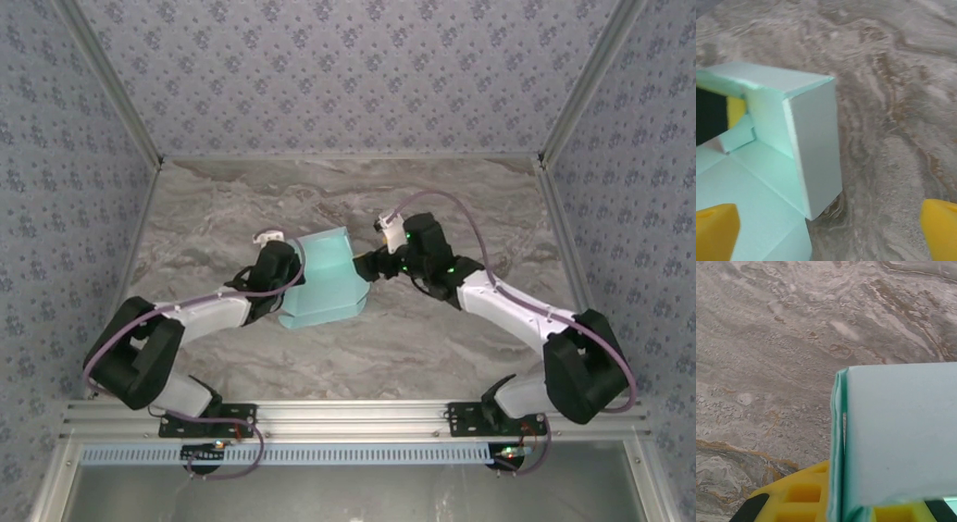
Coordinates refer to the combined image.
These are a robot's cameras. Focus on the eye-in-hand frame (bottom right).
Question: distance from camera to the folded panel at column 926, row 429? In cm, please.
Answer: 6.0 cm.

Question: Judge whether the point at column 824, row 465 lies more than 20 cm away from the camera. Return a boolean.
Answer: False

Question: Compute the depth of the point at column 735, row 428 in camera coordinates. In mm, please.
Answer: 158 mm.

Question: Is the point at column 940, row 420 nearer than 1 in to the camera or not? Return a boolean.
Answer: False

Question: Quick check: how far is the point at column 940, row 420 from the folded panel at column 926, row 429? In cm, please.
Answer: 0.6 cm.

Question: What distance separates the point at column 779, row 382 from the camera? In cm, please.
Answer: 17.8 cm.

